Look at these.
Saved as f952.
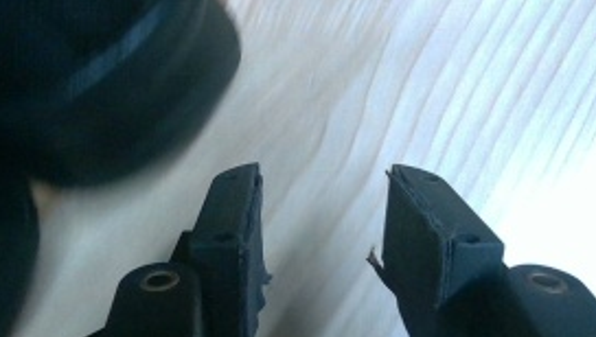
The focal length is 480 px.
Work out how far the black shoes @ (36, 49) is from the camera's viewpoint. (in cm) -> 10.2 centimeters
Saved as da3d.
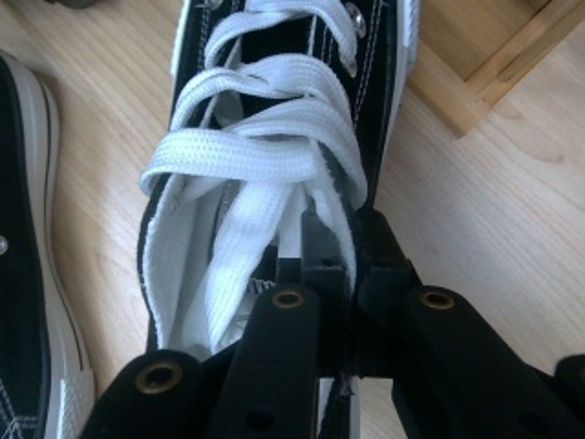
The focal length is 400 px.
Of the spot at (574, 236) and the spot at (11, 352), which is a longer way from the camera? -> The spot at (574, 236)
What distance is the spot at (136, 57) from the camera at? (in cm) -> 22.8 centimeters
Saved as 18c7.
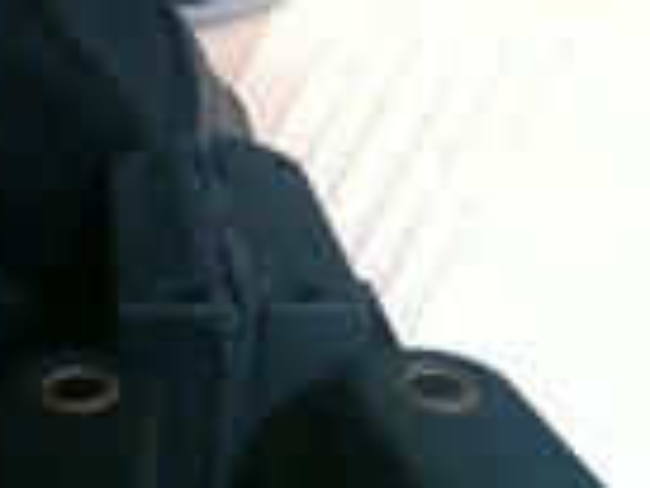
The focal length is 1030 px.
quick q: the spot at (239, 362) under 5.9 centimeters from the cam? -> No
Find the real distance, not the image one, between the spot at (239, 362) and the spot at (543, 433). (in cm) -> 2.3 centimeters
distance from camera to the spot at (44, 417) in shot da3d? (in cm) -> 17.7 centimeters
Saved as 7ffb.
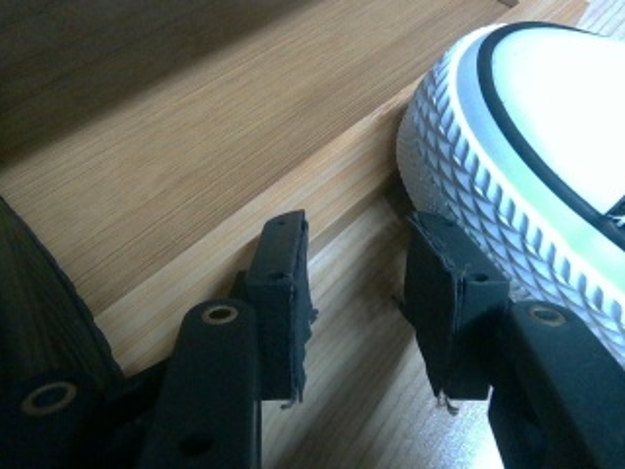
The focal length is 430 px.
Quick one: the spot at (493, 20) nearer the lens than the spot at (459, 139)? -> No
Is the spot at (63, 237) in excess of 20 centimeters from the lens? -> No
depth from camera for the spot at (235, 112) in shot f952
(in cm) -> 16.4 centimeters
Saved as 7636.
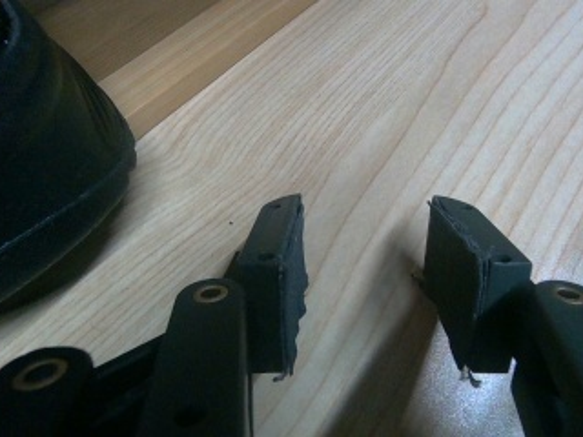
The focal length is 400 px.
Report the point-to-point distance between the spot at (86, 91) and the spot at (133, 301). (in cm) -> 5.5 centimeters
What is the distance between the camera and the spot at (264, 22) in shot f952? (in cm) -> 17.8 centimeters
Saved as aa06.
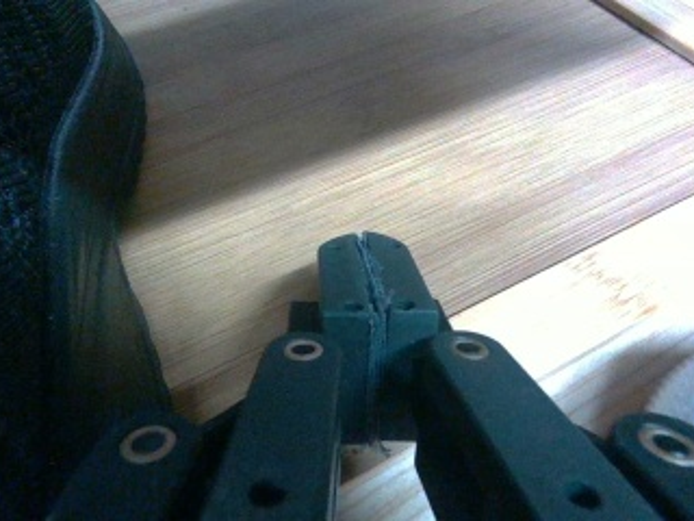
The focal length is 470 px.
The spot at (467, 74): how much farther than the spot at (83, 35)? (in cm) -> 3.8 centimeters
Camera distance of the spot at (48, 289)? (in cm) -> 6.8 centimeters
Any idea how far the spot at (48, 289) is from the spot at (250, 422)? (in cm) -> 3.8 centimeters
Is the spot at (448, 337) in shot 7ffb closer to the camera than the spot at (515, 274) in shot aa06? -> Yes
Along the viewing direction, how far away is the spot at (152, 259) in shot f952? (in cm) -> 14.6 centimeters
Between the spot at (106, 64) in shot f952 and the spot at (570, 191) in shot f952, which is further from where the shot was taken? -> The spot at (570, 191) in shot f952
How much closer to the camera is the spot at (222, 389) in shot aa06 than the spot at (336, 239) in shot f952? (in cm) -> 4.3 centimeters
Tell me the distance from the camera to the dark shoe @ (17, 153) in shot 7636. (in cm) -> 7.9 centimeters
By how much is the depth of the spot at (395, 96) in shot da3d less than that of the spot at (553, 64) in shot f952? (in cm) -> 2.3 centimeters
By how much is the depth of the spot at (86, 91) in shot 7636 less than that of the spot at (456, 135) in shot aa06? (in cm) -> 4.4 centimeters
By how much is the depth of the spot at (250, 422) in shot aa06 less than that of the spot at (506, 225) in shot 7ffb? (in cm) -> 3.0 centimeters
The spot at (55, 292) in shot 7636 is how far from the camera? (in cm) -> 11.2 centimeters
